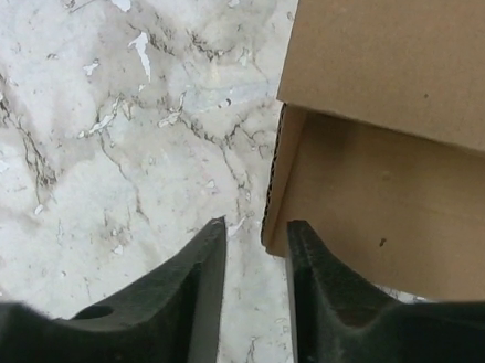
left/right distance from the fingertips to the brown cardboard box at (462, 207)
About 76 millimeters right, I think.

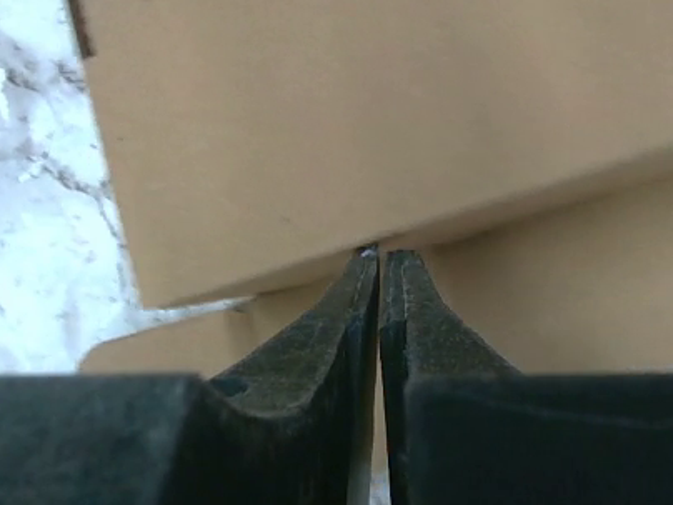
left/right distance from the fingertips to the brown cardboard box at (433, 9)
About 12 millimeters right, I think.

